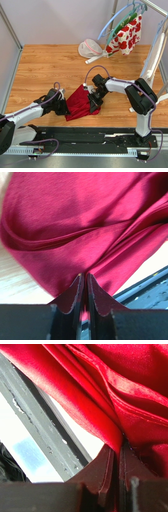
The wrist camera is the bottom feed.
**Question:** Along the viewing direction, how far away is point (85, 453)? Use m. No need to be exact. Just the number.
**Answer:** 0.26

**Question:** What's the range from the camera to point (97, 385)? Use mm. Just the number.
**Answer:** 130

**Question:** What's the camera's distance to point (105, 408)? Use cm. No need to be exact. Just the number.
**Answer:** 13

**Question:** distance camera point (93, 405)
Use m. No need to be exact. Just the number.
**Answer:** 0.13

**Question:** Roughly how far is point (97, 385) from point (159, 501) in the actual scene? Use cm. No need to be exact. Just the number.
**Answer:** 11

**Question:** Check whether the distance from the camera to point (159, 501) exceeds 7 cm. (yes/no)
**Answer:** no

